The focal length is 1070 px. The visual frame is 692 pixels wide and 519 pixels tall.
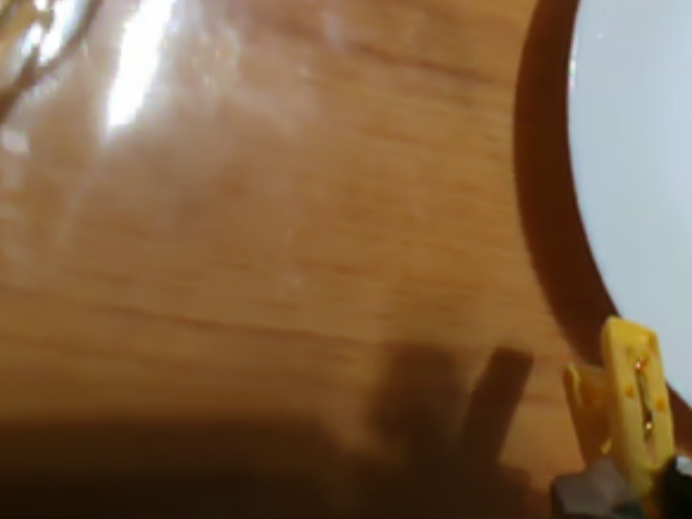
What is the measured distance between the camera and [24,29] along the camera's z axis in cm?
26.4

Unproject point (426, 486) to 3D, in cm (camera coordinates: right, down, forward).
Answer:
(2.2, 6.2, 29.3)

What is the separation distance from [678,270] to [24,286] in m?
0.170

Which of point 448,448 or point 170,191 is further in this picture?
point 448,448

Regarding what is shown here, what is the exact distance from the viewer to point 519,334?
0.976ft

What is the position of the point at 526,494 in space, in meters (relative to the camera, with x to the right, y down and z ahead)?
(0.051, 0.066, 0.300)

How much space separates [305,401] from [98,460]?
53mm

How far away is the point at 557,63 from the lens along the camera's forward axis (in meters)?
0.296

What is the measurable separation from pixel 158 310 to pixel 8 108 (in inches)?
2.33

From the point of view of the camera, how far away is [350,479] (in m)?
0.288

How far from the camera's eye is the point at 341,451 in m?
0.287

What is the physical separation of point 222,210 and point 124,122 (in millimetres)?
32

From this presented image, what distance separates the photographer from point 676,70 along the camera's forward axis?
0.968 ft

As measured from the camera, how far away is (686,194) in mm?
299

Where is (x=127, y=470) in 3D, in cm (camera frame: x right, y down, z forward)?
(-5.4, 5.2, 27.5)

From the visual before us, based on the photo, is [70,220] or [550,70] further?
[550,70]

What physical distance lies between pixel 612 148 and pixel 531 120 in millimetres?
27

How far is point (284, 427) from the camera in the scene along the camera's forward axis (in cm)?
28.3

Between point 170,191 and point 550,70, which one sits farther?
point 550,70

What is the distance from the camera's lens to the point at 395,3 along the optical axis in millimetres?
285
